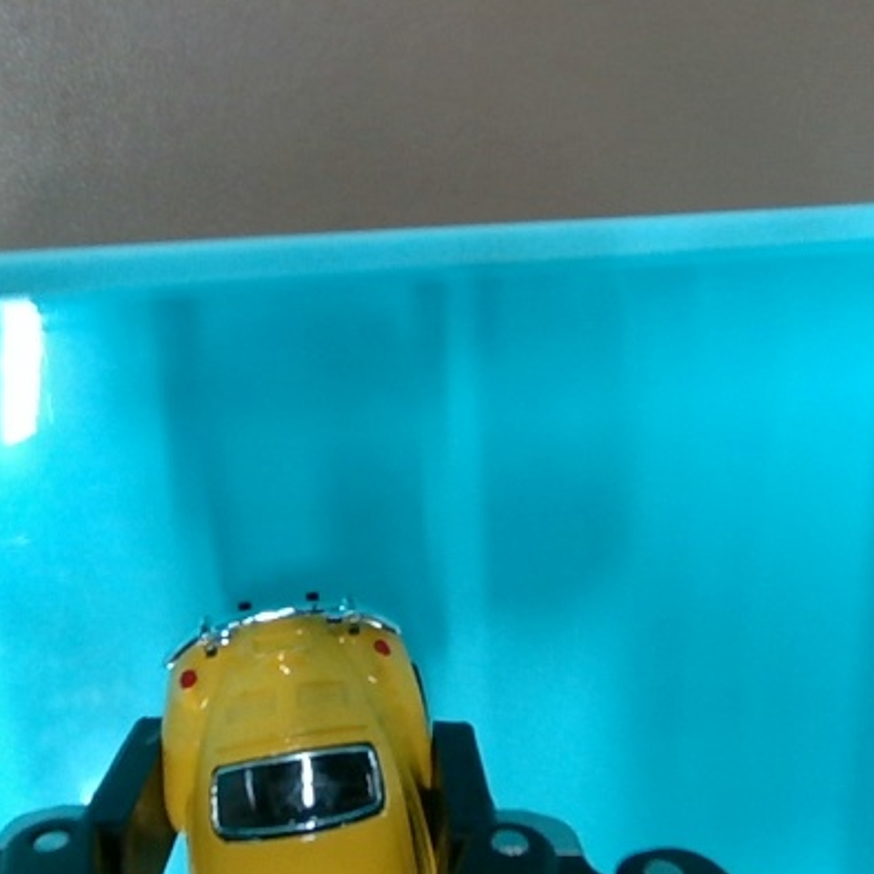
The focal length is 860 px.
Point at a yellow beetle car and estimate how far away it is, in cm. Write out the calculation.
Pixel: (293, 719)
Edges: (164, 793), (430, 777)
Apparent span = sqrt((430 - 164)^2 + (793 - 777)^2) = 266 px
True span ≈ 4.3 cm
Depth = focal length * true span / apparent span = 860 * 4.3 / 266 = 13.9 cm
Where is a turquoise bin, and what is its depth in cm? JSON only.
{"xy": [693, 489], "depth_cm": 19.2}
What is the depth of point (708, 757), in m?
0.211
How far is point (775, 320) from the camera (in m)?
0.186
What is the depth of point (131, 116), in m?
0.160
